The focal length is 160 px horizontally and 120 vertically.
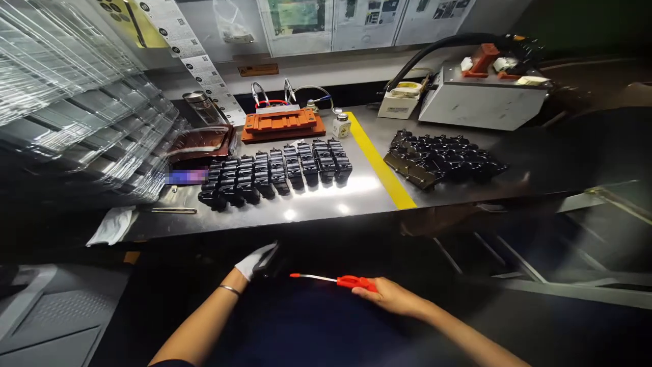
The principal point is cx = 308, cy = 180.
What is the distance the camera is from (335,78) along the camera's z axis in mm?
635

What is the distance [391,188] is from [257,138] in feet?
1.755

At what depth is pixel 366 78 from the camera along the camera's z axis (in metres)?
0.637

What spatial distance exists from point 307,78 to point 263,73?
0.551ft

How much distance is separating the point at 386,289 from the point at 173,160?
0.763m

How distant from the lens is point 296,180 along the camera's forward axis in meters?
0.450

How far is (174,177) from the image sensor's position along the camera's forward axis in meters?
0.516

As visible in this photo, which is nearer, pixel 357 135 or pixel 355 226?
pixel 357 135

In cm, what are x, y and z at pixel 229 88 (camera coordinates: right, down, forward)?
(-32.1, -49.6, 64.9)

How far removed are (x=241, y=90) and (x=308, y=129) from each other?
364mm

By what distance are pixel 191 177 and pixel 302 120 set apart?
461 mm

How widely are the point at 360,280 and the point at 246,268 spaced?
29.4 centimetres

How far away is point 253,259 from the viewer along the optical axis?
1.469 feet

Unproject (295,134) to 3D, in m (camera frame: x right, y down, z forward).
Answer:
(-0.053, -0.243, 0.633)

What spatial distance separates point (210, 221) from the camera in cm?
42.5

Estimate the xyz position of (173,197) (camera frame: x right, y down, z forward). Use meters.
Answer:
(-0.457, 0.075, 0.540)

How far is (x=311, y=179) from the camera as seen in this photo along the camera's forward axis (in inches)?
18.22

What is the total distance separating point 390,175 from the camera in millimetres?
484

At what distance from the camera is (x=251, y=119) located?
0.614m

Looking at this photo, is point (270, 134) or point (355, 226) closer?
point (270, 134)
